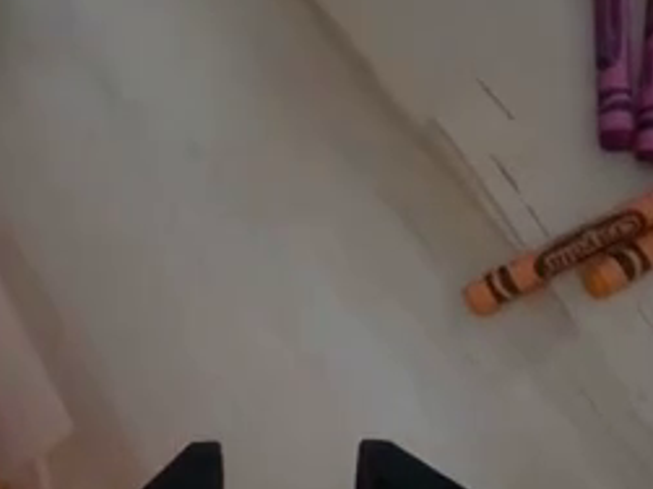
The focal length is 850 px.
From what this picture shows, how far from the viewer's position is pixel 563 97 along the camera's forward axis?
24.7 centimetres

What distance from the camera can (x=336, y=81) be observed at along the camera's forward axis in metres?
0.27

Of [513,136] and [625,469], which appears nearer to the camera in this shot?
[625,469]

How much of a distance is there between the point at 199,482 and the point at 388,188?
174 mm

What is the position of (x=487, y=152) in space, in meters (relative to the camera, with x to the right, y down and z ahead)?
(0.044, -0.025, 0.249)

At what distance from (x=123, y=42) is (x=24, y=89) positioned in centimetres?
4.0

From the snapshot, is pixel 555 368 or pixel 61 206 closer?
pixel 555 368

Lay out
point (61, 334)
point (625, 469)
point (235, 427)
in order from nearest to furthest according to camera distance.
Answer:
point (625, 469)
point (235, 427)
point (61, 334)

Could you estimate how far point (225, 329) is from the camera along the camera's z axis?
0.26 m

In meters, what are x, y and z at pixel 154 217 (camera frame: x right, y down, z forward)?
(-0.055, -0.009, 0.269)

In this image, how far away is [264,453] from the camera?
9.56 inches

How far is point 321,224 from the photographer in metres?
0.26

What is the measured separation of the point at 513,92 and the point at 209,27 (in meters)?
0.10

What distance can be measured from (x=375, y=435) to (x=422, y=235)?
58mm

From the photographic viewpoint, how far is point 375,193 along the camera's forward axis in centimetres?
25.4

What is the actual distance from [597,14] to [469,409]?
11.2 cm

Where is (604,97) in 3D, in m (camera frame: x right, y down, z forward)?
(0.072, -0.038, 0.239)

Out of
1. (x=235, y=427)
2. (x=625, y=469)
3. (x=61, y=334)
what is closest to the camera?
(x=625, y=469)

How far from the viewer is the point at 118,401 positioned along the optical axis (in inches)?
10.13

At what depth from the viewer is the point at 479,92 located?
0.25 metres

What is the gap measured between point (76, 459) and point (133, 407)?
2.6 centimetres

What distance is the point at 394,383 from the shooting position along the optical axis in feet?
0.79

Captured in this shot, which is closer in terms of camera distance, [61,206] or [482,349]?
[482,349]
